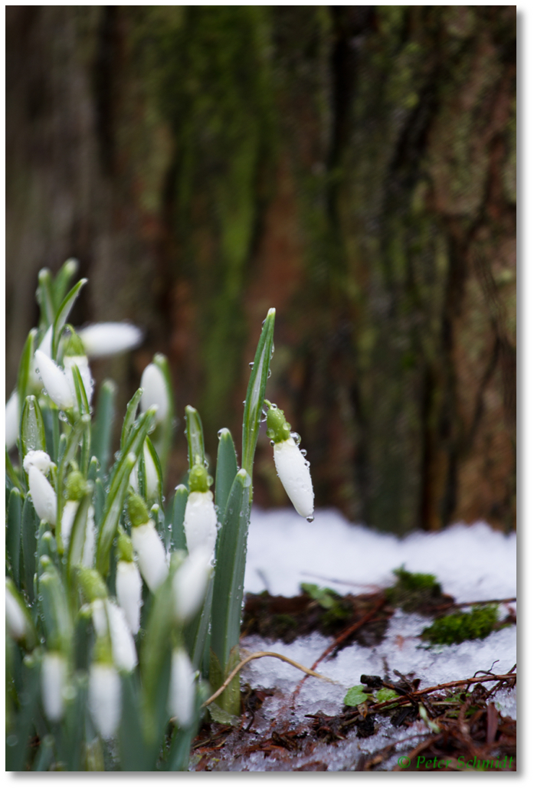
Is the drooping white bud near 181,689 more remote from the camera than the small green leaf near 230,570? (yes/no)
No.
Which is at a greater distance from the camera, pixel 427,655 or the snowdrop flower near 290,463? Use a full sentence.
Of pixel 427,655 and the snowdrop flower near 290,463, the more remote from the camera is pixel 427,655.
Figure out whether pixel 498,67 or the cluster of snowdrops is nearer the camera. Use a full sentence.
Weighing the cluster of snowdrops against pixel 498,67 for camera distance, the nearer is the cluster of snowdrops.
